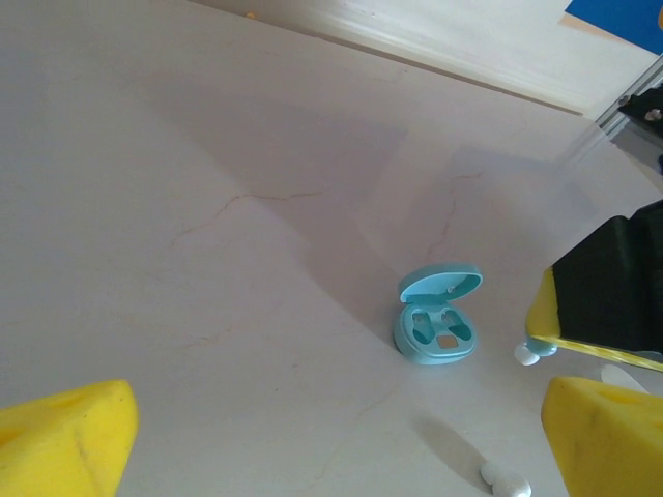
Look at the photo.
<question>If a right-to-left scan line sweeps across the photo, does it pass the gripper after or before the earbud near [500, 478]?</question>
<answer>After.</answer>
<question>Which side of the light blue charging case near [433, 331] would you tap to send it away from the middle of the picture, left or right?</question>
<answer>Left.</answer>
